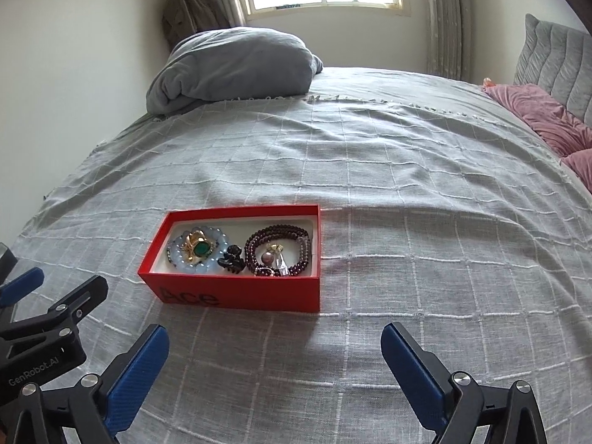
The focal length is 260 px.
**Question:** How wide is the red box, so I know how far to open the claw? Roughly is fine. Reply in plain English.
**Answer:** Looks like 11 cm.

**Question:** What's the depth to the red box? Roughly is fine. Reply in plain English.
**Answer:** I'd estimate 22 cm.

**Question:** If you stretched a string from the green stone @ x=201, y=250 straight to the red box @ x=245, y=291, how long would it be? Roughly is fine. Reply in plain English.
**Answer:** approx 7 cm

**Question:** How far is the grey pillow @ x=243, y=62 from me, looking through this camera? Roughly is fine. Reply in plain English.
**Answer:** 63 cm from the camera.

